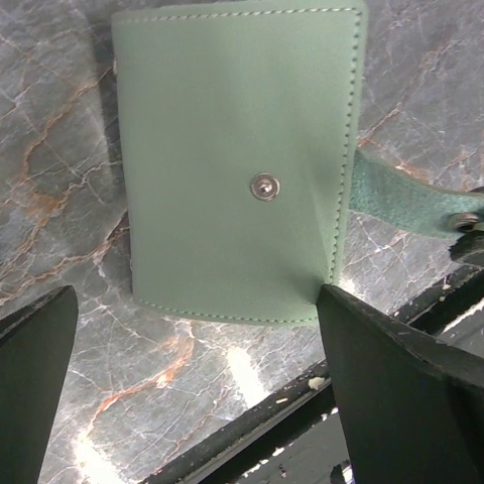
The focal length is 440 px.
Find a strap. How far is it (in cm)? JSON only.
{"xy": [399, 198], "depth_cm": 11.5}
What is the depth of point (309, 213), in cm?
13.6
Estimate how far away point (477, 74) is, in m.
0.225
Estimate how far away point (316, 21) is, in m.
0.118
